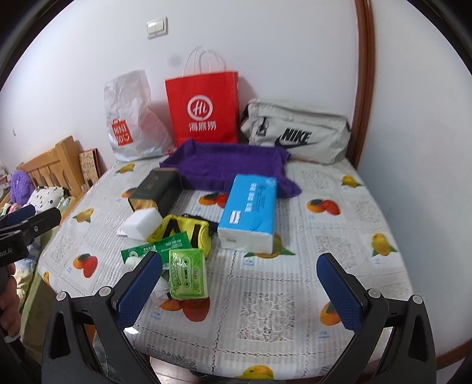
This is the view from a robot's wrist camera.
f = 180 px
How far would I have to move to get from the purple towel near (205, 165) to the yellow pouch near (197, 229) in a straight line (metres)? Leave out the unit.
=> 0.269
please estimate depth for the blue tissue pack
(Unit: metres) Leave out the unit.
=> 0.277
For a two-finger grasp, how wide is the blue tissue pack (metres)? Leave out the unit.
=> 0.085
What is the depth value of the purple towel near (205, 165) (metres)? Leave out the unit.
=> 0.528
Depth check: which is nearer the camera, the white sponge near (143, 221) or the yellow pouch?
=> white sponge
Where along the depth axis is the green wipes packet near (187, 267), counting from the camera (metres)? Leave out the unit.
=> 0.237
